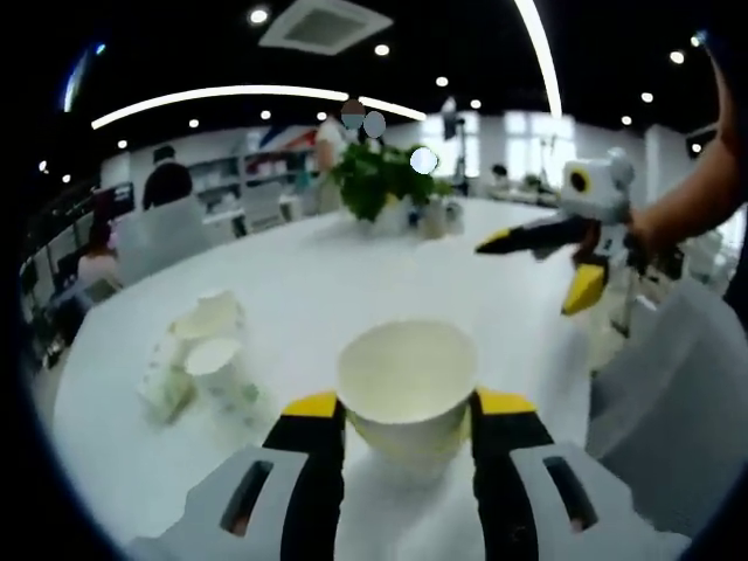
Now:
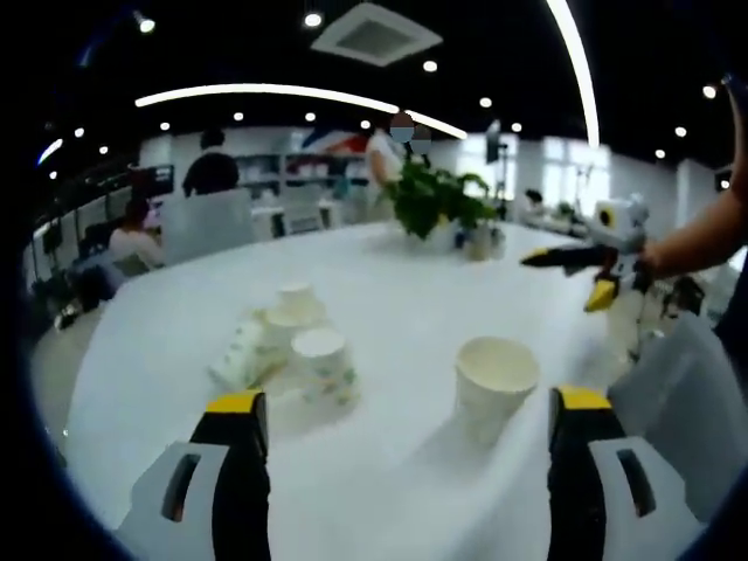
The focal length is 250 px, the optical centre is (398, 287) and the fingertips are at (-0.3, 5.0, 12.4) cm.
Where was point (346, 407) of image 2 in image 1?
[254, 428]
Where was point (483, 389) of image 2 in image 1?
[378, 424]
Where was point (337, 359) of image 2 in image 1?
[227, 375]
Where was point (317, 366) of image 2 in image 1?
[208, 384]
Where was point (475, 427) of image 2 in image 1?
[397, 467]
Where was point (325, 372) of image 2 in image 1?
[218, 390]
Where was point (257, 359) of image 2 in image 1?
[174, 377]
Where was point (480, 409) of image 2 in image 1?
[392, 447]
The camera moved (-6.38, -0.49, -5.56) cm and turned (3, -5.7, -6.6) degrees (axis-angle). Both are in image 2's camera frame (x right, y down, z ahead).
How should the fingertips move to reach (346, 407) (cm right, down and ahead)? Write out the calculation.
Same point in image 1: (254, 428)
Lens distortion: too large to triangulate
Depth ≈ 22.8 cm
Right of the camera ≈ -5.3 cm
Down from the camera ≈ 12.1 cm
From the fingertips = (right, down, depth) - fingertips = (-5.3, 12.1, 22.8) - (-0.3, 5.0, 12.4) = (-5.0, 7.1, 10.4) cm
Between the fingers? no
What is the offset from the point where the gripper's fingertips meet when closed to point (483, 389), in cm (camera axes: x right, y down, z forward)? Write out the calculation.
Same point in image 1: (378, 424)
Lens distortion: too large to triangulate
Depth ≈ 16.2 cm
Right of the camera ≈ 6.1 cm
Down from the camera ≈ 7.4 cm
From the fingertips = (right, down, depth) - fingertips = (6.1, 7.4, 16.2) - (-0.3, 5.0, 12.4) = (6.4, 2.4, 3.8) cm
Between the fingers? no
